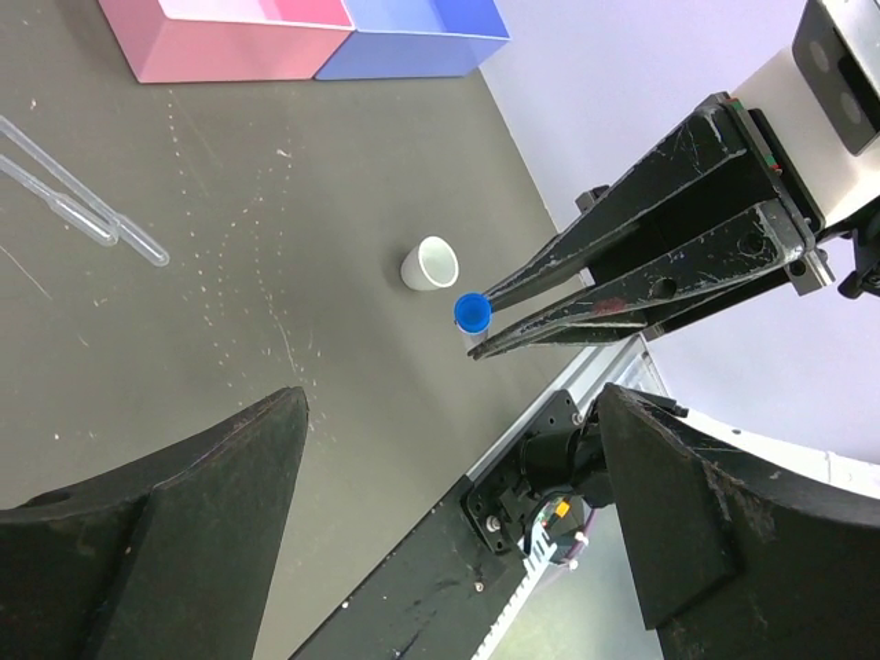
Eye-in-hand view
To grasp the blue cap, the gripper must open about 0.012 metres.
The white round cup has a width of 0.051 metres.
The direct distance between the white round cup seen at x=429, y=268 and the blue bin seen at x=402, y=37 works out to 0.201 metres.
